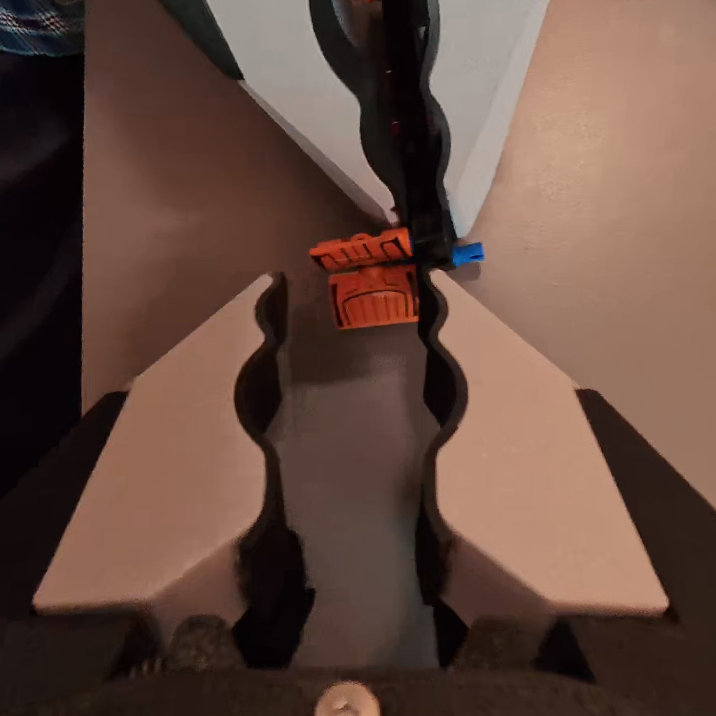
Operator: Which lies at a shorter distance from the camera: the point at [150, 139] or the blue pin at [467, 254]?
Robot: The blue pin at [467, 254].
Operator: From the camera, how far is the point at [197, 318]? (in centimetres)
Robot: Looks like 16.7 centimetres.
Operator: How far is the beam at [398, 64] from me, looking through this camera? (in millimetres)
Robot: Estimated at 152 millimetres.
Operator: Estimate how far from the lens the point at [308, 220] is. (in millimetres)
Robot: About 169 millimetres.
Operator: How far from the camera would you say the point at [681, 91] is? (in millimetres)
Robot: Maybe 161 millimetres.
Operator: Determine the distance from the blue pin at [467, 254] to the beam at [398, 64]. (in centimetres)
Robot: Close to 5.7 centimetres.
